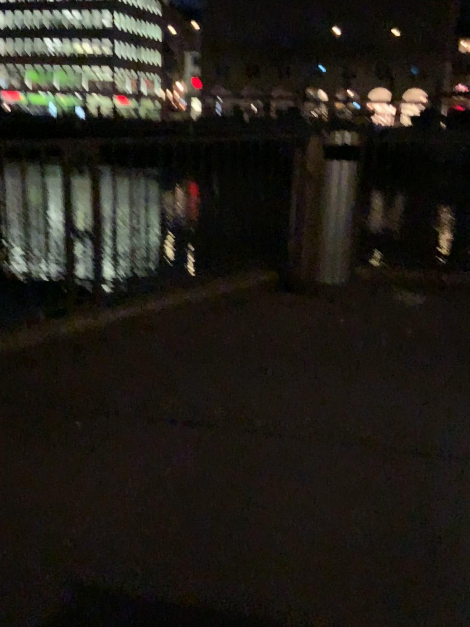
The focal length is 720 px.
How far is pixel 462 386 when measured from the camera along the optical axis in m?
3.62

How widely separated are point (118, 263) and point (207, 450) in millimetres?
1805

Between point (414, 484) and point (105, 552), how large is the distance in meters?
1.12

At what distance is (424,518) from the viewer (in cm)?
243

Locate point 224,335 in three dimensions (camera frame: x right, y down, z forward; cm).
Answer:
(-6, 13, 429)

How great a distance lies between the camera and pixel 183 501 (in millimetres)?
2530

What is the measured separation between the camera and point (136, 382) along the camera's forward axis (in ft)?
11.8

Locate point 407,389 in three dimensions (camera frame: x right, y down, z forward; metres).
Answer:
(0.85, 0.37, 3.56)

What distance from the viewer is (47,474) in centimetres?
270

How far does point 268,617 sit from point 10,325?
8.17 feet

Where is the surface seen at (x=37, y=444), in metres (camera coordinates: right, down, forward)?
(-0.79, 0.52, 2.92)

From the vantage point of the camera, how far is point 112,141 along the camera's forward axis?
162 inches

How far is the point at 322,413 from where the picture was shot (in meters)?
3.24

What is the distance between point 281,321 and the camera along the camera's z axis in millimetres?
4571

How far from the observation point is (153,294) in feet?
15.4

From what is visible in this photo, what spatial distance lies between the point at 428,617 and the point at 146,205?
3.06 metres
